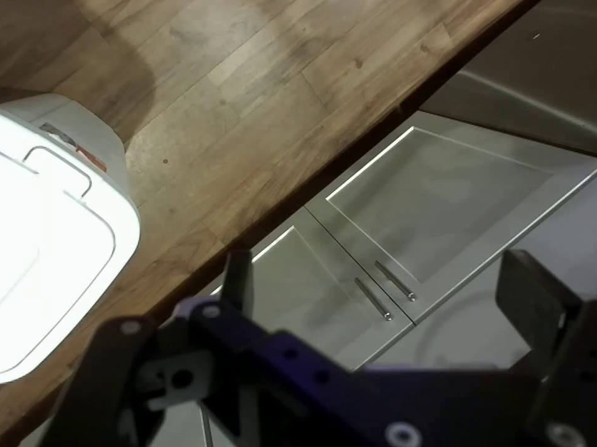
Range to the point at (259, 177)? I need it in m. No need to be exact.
1.3 meters
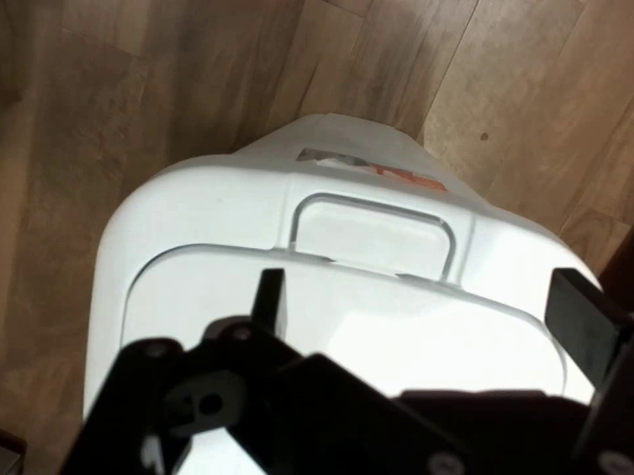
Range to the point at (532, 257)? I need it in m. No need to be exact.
0.3 meters
